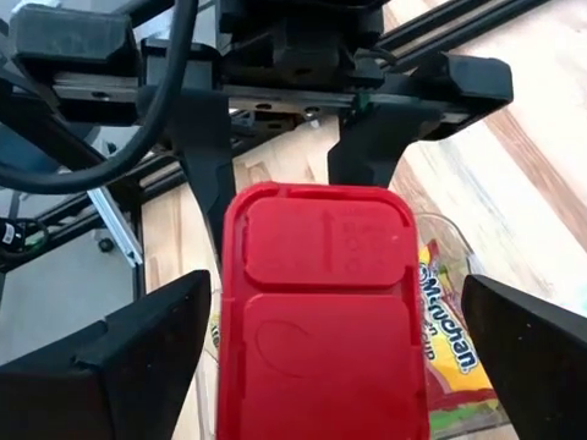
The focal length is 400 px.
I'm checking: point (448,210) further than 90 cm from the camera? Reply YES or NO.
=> NO
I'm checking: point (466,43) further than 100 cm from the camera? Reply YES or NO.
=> NO
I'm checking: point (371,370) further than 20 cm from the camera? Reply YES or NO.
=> NO
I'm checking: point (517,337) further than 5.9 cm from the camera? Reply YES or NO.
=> YES
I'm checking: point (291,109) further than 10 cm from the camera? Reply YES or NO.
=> YES
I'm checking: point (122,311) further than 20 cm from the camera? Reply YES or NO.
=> NO
